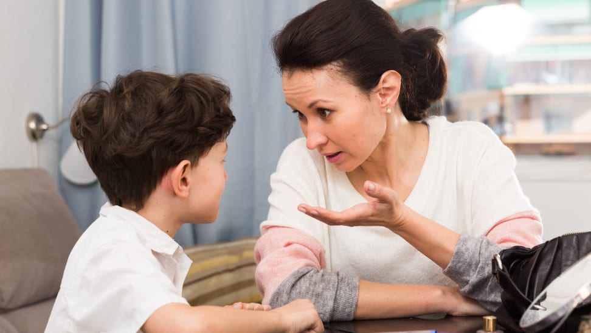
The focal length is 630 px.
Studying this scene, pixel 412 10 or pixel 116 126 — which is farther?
pixel 412 10

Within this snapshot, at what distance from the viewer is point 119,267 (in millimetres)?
865

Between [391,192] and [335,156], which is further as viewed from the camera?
[335,156]

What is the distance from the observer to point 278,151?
7.45 feet

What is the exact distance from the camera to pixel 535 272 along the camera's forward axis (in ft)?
2.99

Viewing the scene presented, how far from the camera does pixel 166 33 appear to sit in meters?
2.25

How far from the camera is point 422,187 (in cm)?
141

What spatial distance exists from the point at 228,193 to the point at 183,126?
4.17 feet

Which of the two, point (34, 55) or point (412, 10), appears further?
point (412, 10)

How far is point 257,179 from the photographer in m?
2.30

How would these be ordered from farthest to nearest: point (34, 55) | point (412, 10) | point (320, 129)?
point (412, 10)
point (34, 55)
point (320, 129)

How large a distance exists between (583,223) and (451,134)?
118cm

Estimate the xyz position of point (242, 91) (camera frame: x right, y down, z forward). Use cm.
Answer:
(-19, -27, 225)

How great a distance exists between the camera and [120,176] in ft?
3.40

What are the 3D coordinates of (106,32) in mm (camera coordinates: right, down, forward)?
(-691, -490, 2293)

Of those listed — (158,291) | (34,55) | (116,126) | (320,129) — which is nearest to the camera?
(158,291)

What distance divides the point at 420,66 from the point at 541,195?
127 centimetres

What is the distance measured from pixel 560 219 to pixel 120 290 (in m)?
1.97

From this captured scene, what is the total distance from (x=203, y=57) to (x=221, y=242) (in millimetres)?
683

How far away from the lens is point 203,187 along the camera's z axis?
1.06 metres

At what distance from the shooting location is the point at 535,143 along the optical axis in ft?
8.59

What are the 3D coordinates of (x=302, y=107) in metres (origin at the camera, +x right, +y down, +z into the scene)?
(0.01, -0.12, 1.29)

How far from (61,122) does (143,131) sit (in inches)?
51.9
